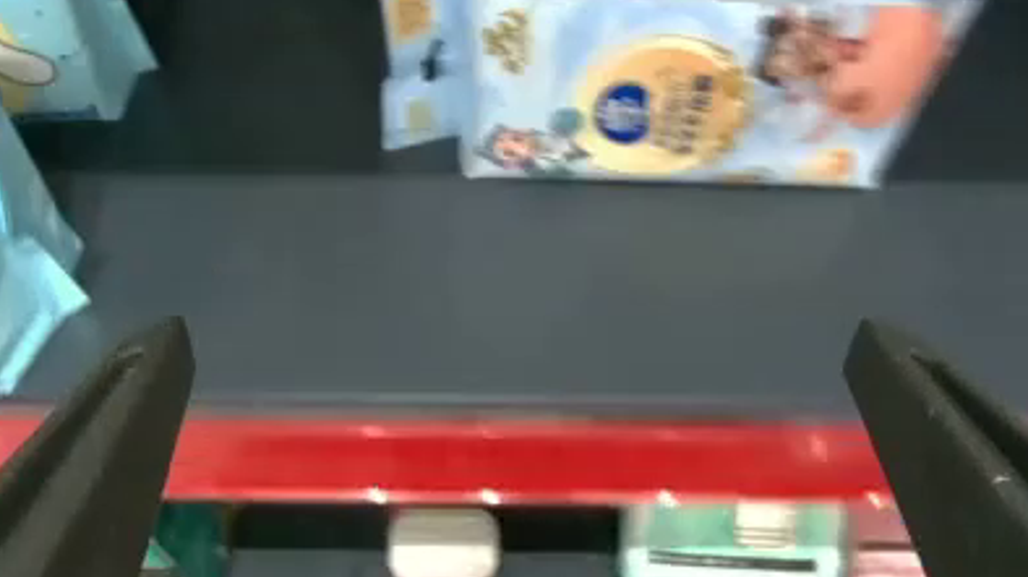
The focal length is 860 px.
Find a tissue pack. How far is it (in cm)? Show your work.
Position in the image: (627, 45)
Edges: (388, 39), (952, 52)
Span in pixels = √((952 - 388)² + (52 - 39)²) = 564 px
Physical span ≈ 24.3 cm
Distance from the camera = focal length × physical span / span in pixels = 860 × 24.3 / 564 = 37.1 cm
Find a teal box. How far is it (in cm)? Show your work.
Position in the image: (731, 565)
Edges: (622, 567), (844, 567)
Span in pixels = 844 - 622 = 222 px
Physical span ≈ 18.4 cm
Distance from the camera = focal length × physical span / span in pixels = 860 × 18.4 / 222 = 71.3 cm
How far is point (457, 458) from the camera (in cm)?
36.7
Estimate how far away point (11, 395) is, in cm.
36.7
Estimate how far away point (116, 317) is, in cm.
38.7
